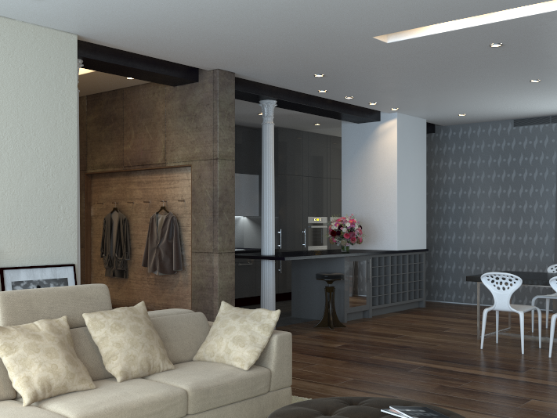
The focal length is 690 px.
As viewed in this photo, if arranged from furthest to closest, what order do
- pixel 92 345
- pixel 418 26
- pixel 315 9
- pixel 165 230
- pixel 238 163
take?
pixel 238 163 → pixel 165 230 → pixel 418 26 → pixel 315 9 → pixel 92 345

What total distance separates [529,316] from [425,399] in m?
5.44

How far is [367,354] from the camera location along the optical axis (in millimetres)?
7087

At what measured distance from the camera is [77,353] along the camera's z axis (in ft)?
13.4

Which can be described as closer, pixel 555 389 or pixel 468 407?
pixel 468 407

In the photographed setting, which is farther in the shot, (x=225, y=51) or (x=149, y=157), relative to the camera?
(x=149, y=157)

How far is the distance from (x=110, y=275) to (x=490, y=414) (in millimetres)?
5169

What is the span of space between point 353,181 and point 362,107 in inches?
49.1

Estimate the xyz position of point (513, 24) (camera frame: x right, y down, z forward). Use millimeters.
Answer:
(1954, -1535, 5918)

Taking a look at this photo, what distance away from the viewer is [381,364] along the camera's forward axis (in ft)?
21.7

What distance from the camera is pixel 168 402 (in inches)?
153

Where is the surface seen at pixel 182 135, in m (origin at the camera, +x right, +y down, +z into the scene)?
(-1.08, -0.82, 7.77)

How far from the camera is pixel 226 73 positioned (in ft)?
24.7

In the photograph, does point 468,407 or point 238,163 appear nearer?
point 468,407

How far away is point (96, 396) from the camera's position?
374 centimetres

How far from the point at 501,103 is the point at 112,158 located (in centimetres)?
535

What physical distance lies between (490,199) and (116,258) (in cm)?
623

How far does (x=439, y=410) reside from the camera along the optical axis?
366 centimetres

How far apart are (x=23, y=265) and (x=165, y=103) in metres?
2.99

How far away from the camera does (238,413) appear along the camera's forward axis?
4.35 m

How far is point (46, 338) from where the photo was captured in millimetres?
3825

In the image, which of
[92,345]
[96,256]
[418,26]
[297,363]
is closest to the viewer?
[92,345]

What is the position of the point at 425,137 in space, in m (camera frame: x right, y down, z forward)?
(2.33, -1.14, 11.18)
